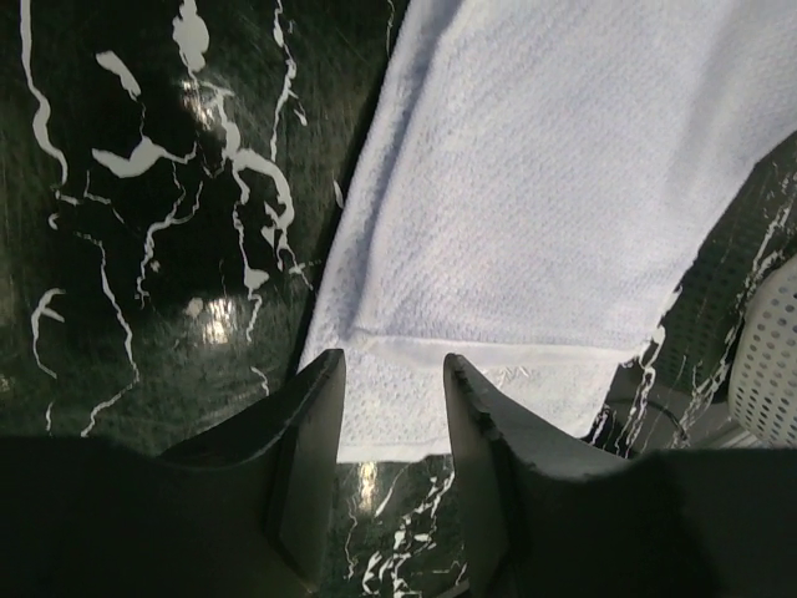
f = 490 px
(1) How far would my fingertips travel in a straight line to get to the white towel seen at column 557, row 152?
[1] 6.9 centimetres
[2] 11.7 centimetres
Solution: 2
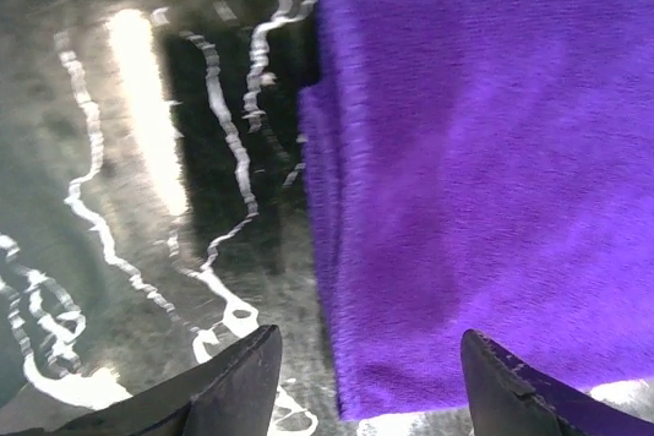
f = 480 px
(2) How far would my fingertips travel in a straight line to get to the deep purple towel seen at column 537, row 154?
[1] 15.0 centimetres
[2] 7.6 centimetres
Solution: 2
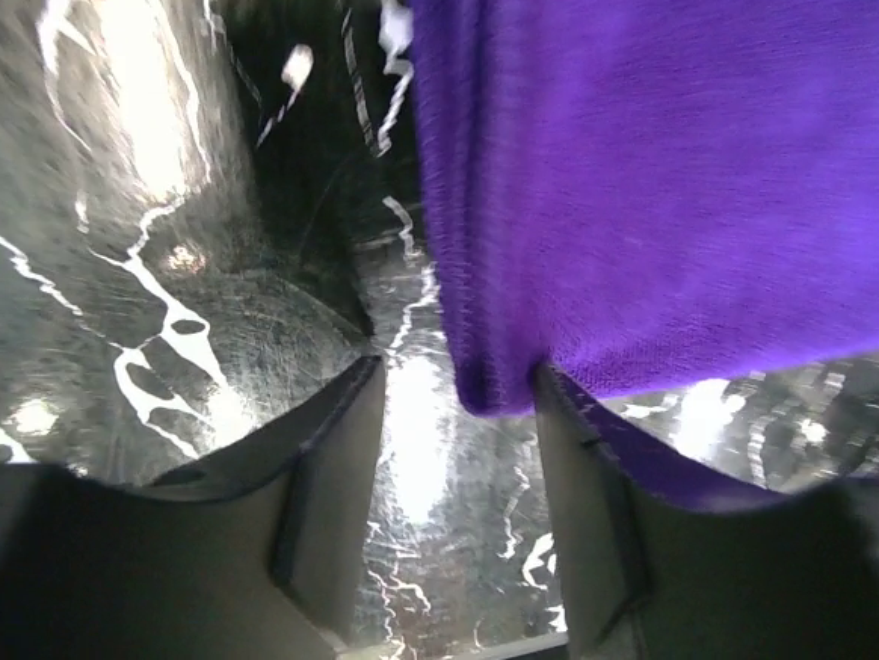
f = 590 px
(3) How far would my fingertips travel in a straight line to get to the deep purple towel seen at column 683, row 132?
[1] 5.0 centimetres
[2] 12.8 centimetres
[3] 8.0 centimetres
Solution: 3
